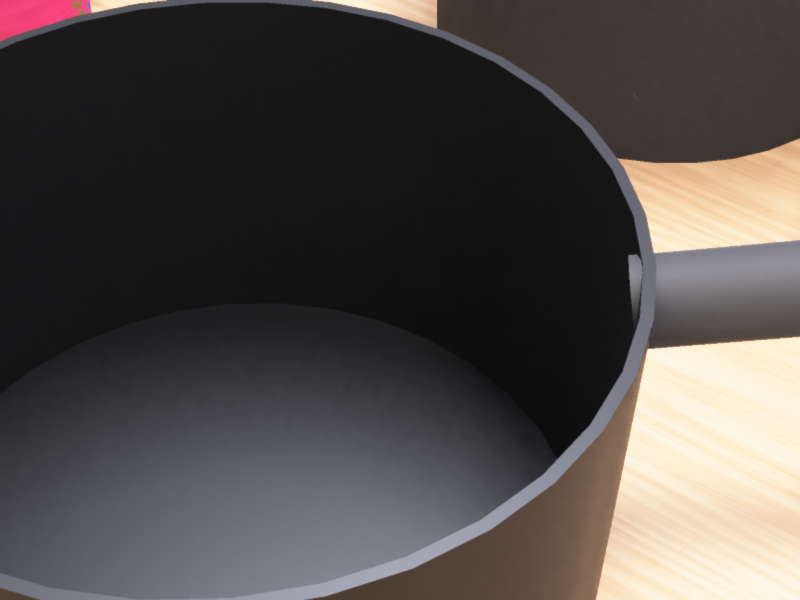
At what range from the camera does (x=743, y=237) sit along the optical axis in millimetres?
542

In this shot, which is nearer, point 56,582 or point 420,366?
point 56,582

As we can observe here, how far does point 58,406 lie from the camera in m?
0.480

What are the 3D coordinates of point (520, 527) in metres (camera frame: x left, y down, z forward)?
(-0.024, 0.045, 0.320)

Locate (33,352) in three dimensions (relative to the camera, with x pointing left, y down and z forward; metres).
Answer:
(0.110, 0.016, 0.487)

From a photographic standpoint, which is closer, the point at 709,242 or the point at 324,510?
the point at 324,510

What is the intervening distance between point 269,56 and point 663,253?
13.7cm

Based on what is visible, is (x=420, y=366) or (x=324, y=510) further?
(x=420, y=366)

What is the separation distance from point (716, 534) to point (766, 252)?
120mm

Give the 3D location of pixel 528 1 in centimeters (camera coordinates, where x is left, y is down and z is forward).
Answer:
(-4.3, -10.0, 54.4)

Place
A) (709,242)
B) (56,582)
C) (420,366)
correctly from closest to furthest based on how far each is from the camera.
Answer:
(56,582)
(420,366)
(709,242)

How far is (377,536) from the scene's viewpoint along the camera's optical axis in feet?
1.467

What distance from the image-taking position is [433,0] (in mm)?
641

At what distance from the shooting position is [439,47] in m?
0.428

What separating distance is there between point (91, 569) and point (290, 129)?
13.5 centimetres

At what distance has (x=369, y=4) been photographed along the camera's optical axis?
0.638m

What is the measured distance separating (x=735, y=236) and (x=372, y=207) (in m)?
0.138

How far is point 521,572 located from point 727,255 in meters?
0.087

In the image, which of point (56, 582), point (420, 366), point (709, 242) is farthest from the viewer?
point (709, 242)

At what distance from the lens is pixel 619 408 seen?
13.22 inches

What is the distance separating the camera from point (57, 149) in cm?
45.0

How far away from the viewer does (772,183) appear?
1.846 ft

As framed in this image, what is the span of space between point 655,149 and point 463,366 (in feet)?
0.407
